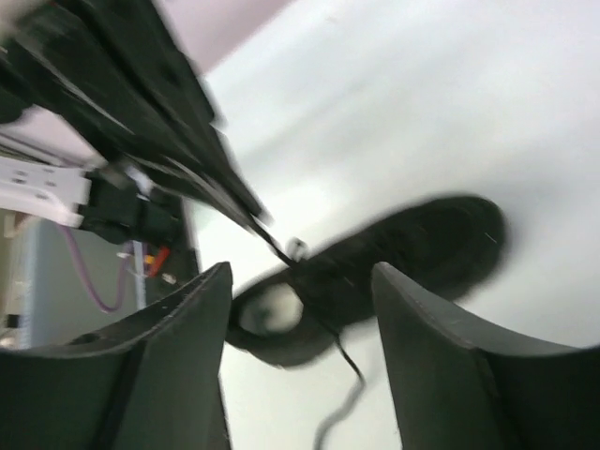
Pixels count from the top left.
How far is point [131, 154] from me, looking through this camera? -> about 19.7 cm
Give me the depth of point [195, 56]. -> about 66.9 cm
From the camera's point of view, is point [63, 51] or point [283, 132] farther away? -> point [283, 132]
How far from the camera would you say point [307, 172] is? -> about 47.5 cm
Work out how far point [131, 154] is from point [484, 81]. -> about 35.9 cm
